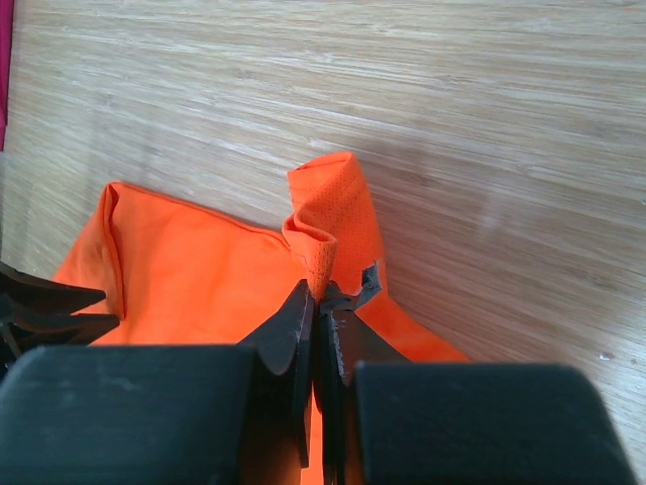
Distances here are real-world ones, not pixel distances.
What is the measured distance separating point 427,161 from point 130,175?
0.907 feet

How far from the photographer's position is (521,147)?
18.3cm

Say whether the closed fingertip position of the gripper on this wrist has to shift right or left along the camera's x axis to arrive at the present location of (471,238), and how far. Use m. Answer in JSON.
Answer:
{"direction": "right", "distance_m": 0.077}

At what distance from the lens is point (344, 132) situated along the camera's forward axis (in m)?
0.234

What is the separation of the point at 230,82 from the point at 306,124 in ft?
0.253

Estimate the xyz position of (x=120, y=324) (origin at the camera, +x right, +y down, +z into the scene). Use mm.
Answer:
(-196, 80, 378)

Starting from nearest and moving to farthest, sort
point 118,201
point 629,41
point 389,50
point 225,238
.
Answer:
point 629,41, point 389,50, point 225,238, point 118,201

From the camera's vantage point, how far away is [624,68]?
0.161 metres

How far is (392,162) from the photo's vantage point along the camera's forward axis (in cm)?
21.9

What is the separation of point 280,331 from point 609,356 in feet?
0.513

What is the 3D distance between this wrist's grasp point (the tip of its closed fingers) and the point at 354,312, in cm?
4.1

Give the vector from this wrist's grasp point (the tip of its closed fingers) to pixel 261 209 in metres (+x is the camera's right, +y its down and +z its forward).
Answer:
(-0.040, -0.040, 0.124)

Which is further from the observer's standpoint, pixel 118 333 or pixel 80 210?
pixel 80 210

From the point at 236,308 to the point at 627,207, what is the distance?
0.785 feet

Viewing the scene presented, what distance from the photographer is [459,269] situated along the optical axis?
20.2 centimetres

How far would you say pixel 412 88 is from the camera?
0.688 feet

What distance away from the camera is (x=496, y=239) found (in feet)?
0.629

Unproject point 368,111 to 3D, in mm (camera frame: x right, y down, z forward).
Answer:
(25, -74, 225)

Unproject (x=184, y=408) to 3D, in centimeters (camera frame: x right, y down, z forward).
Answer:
(-1.1, 1.3, 3.2)

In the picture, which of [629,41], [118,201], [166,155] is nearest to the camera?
[629,41]

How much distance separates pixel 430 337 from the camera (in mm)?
210

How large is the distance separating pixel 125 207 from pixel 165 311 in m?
0.103

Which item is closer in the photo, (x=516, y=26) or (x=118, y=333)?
(x=516, y=26)

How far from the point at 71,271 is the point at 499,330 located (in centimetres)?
43.0

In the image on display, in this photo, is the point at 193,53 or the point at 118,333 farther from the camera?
the point at 118,333

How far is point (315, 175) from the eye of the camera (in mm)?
191

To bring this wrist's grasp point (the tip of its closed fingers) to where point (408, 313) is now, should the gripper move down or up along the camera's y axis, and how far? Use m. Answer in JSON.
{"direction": "down", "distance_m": 0.022}
